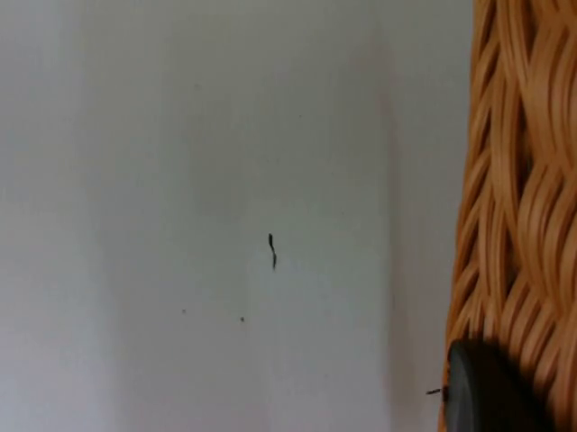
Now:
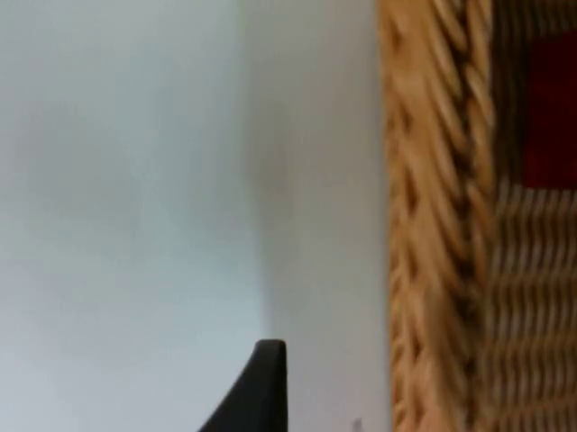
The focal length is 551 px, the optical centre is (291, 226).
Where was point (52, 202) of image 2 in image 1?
out of view
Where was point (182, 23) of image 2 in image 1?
out of view
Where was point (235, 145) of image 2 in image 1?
out of view
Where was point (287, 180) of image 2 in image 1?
out of view
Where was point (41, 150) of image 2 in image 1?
out of view
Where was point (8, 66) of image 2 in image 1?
out of view
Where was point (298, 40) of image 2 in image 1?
out of view
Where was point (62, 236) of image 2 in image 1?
out of view
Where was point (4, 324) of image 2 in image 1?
out of view
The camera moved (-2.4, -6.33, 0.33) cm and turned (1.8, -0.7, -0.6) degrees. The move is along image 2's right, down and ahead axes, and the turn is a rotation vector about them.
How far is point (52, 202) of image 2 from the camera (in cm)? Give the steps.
Match in image 1: out of view, so can't triangulate
Depth ≈ 15.8 cm
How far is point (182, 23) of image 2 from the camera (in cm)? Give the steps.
Match in image 1: out of view, so can't triangulate
Depth ≈ 16.2 cm
